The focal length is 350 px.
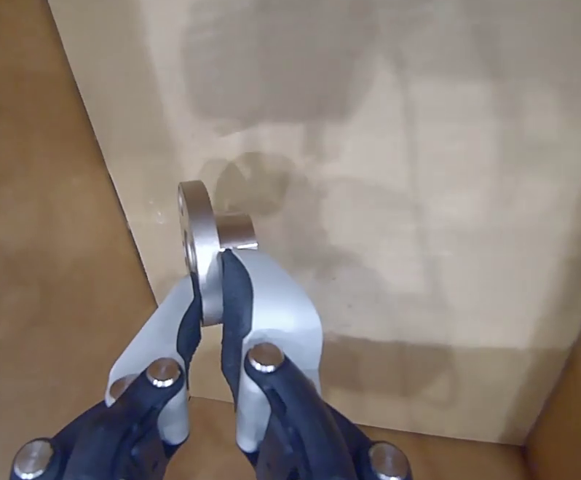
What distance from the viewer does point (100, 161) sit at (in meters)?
0.159

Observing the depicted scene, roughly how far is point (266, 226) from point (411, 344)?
0.323ft

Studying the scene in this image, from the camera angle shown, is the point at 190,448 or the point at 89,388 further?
the point at 190,448

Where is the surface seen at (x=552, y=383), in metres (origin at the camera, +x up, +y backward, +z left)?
(-0.072, -0.185, -0.133)

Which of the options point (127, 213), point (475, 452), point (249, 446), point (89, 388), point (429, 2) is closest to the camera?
point (249, 446)

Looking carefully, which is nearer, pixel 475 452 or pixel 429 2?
pixel 429 2

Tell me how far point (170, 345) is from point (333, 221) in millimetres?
95

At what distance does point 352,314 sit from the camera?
0.607ft

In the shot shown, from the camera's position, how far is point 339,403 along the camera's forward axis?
8.69 inches

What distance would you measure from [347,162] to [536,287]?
9.9 cm

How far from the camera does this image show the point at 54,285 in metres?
0.129

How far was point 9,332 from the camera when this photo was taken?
108 mm

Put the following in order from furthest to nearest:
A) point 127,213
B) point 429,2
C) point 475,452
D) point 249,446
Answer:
point 475,452, point 127,213, point 429,2, point 249,446

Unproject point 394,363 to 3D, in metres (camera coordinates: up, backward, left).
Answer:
(-0.068, -0.196, -0.057)

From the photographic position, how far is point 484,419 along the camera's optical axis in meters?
0.204

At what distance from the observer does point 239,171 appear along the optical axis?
0.157 metres

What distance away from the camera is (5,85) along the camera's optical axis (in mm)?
113

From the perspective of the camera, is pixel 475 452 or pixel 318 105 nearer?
pixel 318 105

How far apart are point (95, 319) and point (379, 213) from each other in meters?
0.139

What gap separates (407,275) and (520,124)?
72 millimetres

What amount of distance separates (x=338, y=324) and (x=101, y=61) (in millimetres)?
168

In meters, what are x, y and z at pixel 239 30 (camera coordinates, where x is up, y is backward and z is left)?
(0.077, -0.131, 0.019)

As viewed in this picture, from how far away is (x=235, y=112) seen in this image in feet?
0.475
